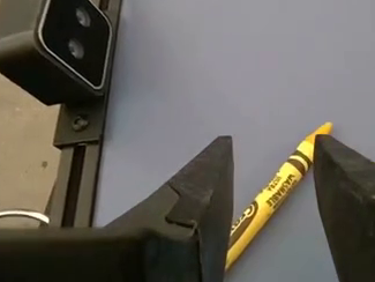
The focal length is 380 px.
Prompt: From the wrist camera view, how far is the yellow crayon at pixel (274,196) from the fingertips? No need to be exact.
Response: Approximately 4 centimetres.

